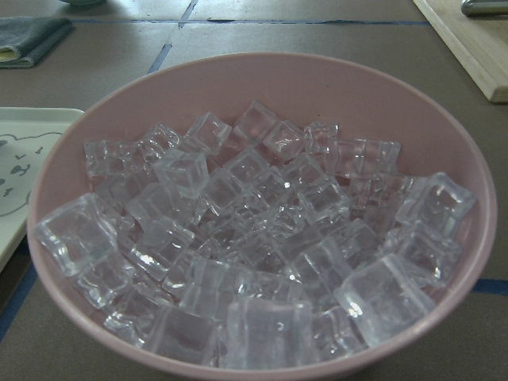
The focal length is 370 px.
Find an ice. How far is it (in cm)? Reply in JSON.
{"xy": [385, 303], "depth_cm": 13.1}
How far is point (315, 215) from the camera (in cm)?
20.8
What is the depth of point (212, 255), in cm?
20.9
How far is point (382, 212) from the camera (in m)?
0.20
